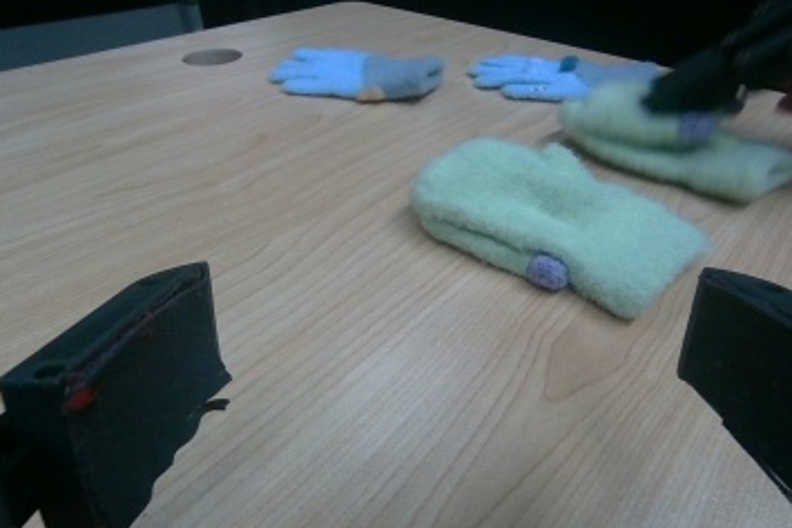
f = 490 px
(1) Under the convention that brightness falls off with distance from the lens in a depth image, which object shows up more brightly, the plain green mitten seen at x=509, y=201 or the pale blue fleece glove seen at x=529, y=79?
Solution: the plain green mitten
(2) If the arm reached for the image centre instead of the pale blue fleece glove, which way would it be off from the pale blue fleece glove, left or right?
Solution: left
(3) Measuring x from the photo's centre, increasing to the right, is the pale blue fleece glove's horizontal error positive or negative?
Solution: positive
